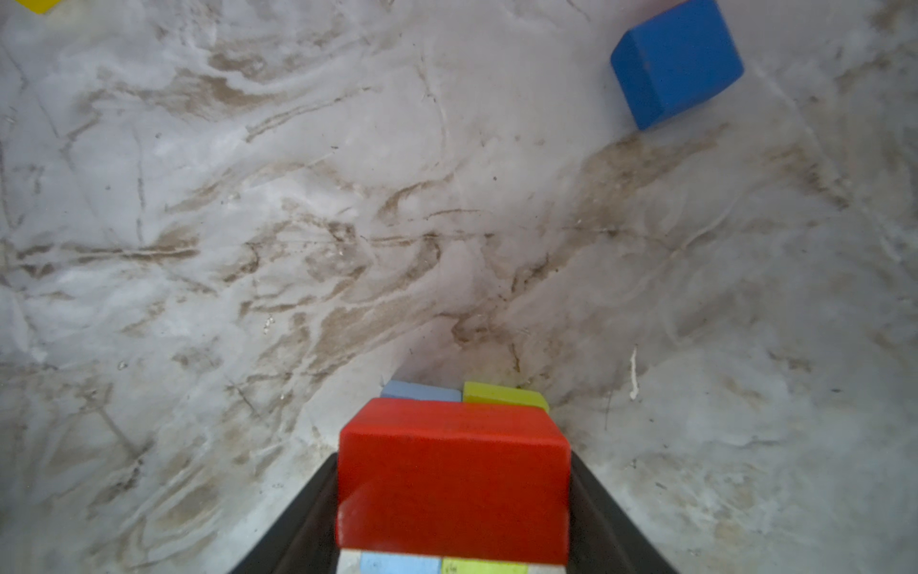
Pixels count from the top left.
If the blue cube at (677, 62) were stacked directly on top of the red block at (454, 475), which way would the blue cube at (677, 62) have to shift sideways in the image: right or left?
left
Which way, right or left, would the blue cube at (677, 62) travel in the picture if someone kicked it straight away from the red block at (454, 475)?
right
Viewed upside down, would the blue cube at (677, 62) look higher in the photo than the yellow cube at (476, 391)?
no
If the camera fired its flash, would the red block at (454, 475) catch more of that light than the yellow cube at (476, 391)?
yes
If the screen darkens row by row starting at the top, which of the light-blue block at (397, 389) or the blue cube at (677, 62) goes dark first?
the blue cube
